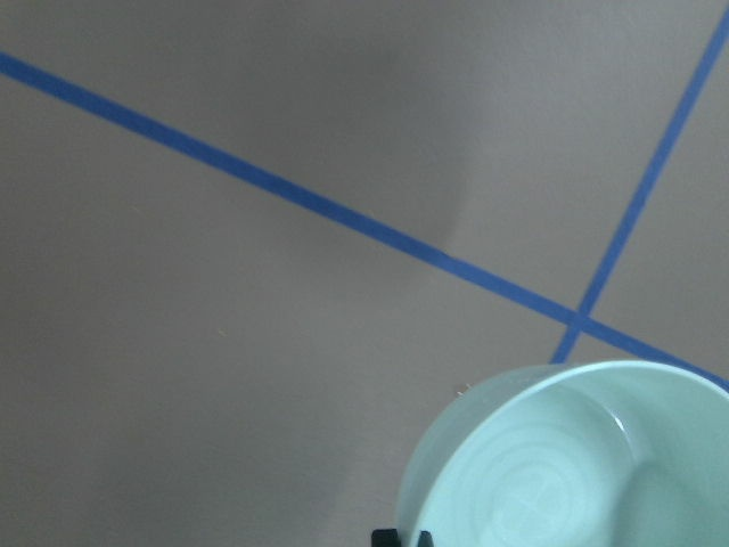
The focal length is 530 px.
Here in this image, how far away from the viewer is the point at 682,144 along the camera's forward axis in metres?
0.332

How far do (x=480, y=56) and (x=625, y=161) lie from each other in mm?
114

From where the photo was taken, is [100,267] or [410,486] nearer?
[410,486]

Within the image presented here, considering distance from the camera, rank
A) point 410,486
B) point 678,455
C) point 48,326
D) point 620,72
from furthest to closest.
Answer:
point 620,72 → point 48,326 → point 678,455 → point 410,486

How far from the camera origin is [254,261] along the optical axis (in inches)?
12.01

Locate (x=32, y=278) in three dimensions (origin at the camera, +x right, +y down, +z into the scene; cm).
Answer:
(-18.2, 0.1, 28.8)

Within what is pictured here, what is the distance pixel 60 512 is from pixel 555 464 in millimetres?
288

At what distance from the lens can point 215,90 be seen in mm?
284

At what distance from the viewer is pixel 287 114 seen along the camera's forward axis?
292 mm

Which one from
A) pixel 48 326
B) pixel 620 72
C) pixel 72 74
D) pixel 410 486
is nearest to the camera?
pixel 410 486

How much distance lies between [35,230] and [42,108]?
2.52 inches

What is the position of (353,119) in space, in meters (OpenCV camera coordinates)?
(-0.006, -0.088, 0.298)

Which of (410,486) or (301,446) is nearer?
(410,486)

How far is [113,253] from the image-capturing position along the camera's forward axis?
29.2 cm

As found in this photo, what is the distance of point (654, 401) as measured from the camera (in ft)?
0.629

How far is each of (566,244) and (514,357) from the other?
7.9 cm

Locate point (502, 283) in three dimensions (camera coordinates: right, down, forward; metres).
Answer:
(0.086, 0.005, 0.331)

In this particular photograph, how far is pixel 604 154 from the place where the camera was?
1.067 ft

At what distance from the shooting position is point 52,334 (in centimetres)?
29.6

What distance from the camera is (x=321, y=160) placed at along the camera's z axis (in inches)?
11.81

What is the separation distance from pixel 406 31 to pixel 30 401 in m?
0.298

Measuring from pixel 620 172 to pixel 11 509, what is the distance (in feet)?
1.381

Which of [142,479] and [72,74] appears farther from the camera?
[142,479]
